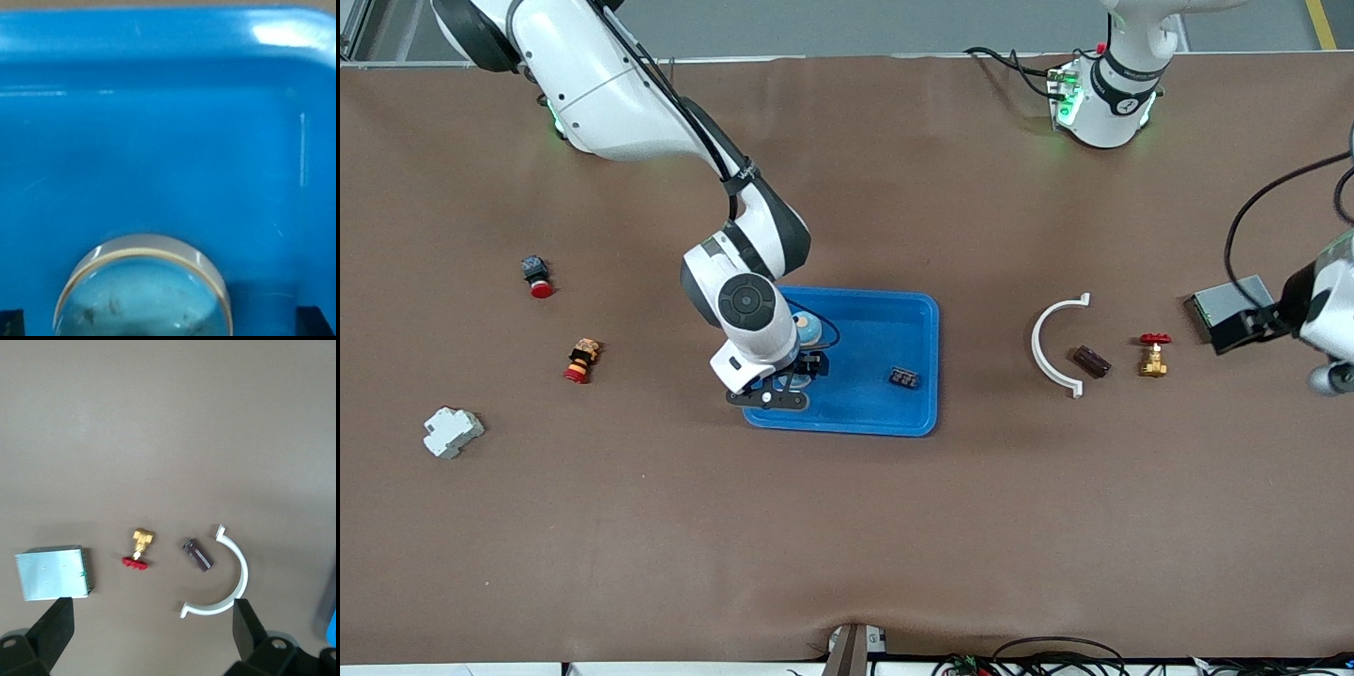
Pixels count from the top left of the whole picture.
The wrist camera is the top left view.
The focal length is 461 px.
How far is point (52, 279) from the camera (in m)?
0.172
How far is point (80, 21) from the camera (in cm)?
12.7
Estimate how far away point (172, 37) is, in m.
0.128
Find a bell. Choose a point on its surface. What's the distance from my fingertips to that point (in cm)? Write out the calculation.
Where the fingertips would meet: pixel (160, 316), depth ~ 16.4 cm
Bell: pixel (145, 333), depth ~ 13.6 cm
Ahead = object depth - fingertip depth = 13.6 - 16.4 = -2.8 cm
Right of the fingertips ~ -0.2 cm
Down from the fingertips ~ -0.5 cm
Straight-line distance = sqrt(ahead**2 + right**2 + down**2) = sqrt((-2.8)**2 + (-0.2)**2 + (-0.5)**2) = 2.9 cm
